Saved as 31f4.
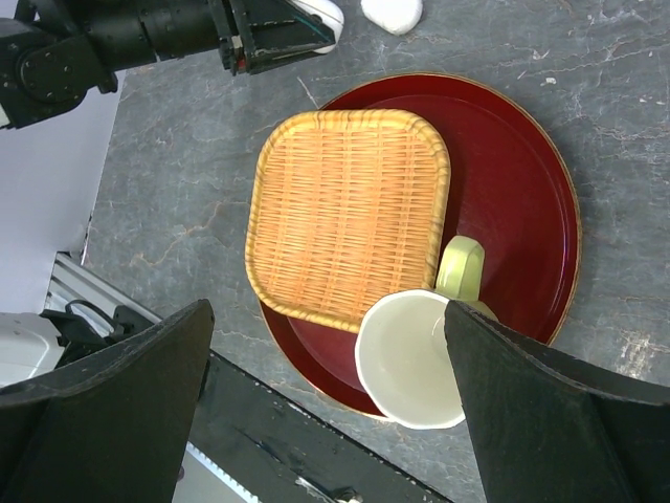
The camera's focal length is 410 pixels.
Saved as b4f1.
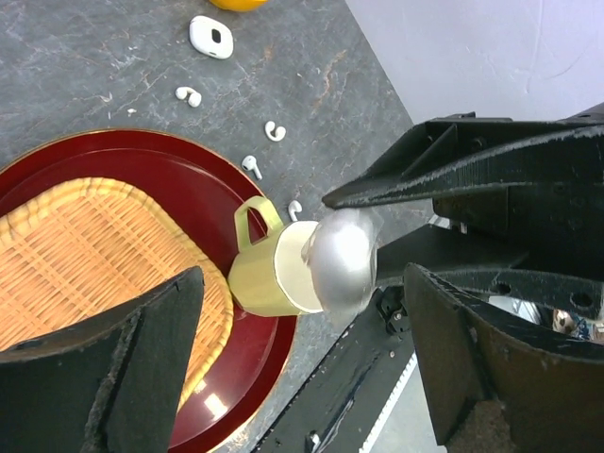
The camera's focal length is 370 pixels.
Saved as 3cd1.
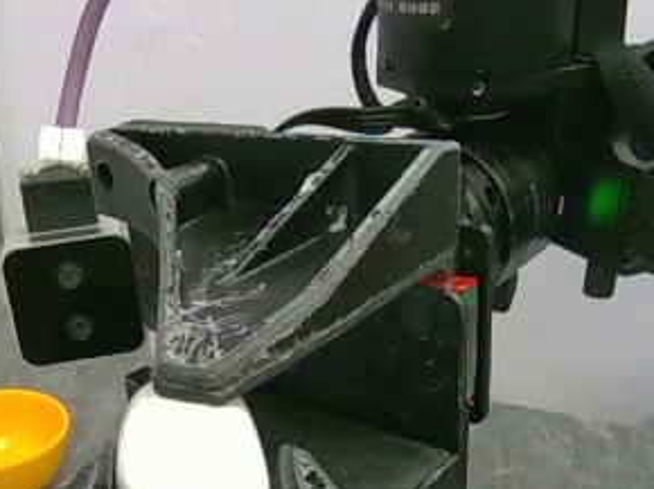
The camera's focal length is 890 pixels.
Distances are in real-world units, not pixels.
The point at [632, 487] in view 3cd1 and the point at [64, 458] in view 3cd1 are 44.0 cm apart.
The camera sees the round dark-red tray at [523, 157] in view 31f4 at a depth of 32.5 cm.
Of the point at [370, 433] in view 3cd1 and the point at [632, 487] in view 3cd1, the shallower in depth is the point at [370, 433] in view 3cd1.
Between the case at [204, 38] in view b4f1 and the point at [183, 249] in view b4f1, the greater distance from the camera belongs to the case at [204, 38] in view b4f1.
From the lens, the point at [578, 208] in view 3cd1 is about 29.7 cm away.
